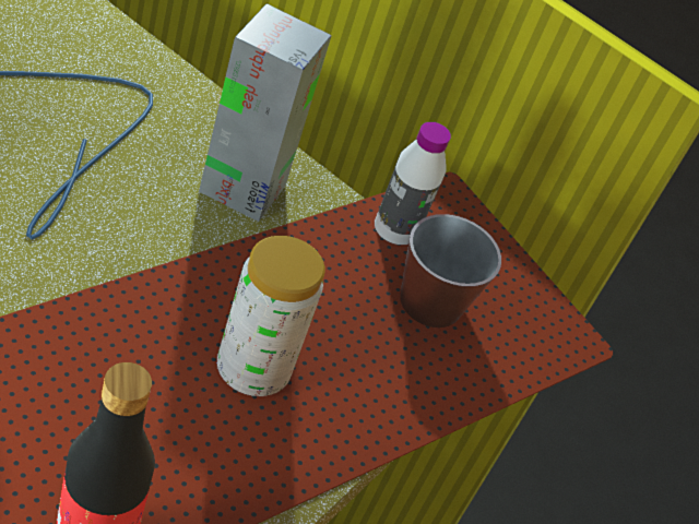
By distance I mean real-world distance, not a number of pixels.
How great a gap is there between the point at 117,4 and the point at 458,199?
649 millimetres

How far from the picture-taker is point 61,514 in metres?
0.890

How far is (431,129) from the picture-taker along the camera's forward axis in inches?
47.02

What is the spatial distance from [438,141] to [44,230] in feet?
1.245

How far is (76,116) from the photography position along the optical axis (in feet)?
4.203

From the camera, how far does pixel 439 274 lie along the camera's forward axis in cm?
124.2

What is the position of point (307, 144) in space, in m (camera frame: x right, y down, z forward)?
(-0.054, -0.152, 1.618)

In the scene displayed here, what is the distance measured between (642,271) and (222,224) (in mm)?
1695

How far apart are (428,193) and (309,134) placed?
417mm

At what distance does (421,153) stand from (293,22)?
174 millimetres

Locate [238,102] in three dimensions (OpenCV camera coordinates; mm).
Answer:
(-103, -148, 1157)

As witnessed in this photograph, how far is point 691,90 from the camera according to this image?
125.1 cm

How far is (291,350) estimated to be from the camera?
105.7 centimetres

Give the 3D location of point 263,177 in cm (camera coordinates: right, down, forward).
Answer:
(-8.3, -8.2, 120.4)

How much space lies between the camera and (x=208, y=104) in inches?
52.93

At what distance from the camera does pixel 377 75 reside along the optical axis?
1.485m

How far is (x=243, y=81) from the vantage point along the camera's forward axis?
1.140 meters
